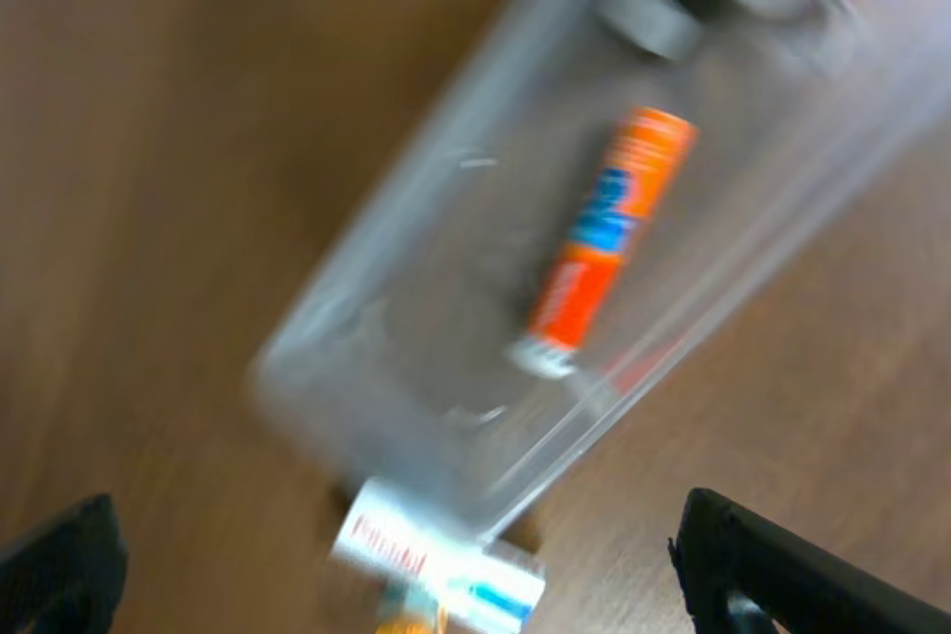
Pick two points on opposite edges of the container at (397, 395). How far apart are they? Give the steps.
Real size ≈ 20.0 cm
Opposite edges: (473, 59), (720, 320)
Size in pixels = √((720 - 473)² + (320 - 59)²) = 359 px
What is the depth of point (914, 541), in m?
0.314
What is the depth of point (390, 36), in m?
0.328
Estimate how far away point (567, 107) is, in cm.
31.3
